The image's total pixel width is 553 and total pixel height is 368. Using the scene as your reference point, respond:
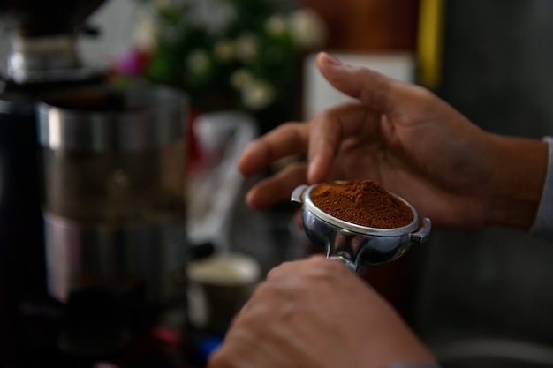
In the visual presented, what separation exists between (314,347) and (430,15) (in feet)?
4.16

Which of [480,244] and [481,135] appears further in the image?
[480,244]

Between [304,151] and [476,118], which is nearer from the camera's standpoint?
[304,151]

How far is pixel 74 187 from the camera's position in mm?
851

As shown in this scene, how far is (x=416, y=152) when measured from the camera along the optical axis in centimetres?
75

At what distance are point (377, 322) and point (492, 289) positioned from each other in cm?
140

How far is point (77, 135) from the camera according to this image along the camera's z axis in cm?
79

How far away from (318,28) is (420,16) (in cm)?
25

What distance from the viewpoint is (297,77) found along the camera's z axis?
1771mm

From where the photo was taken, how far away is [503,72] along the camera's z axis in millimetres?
1572

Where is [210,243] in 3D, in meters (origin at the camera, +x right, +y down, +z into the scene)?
(-0.10, 0.09, 0.99)

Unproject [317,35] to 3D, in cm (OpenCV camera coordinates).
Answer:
(10, -37, 163)

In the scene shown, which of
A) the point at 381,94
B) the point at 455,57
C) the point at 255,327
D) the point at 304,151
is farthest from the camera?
the point at 455,57

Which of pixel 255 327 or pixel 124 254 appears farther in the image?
pixel 124 254

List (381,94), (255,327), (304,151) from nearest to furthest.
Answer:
1. (255,327)
2. (381,94)
3. (304,151)

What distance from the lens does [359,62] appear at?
4.82ft

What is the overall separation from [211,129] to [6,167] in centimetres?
77

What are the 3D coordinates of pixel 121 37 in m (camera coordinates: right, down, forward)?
(-0.50, -0.47, 2.09)

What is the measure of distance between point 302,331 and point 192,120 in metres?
1.07

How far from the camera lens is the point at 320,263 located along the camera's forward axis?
458mm

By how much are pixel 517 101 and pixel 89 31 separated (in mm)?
1061

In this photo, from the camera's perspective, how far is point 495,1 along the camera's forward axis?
5.06 ft

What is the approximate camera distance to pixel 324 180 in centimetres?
66
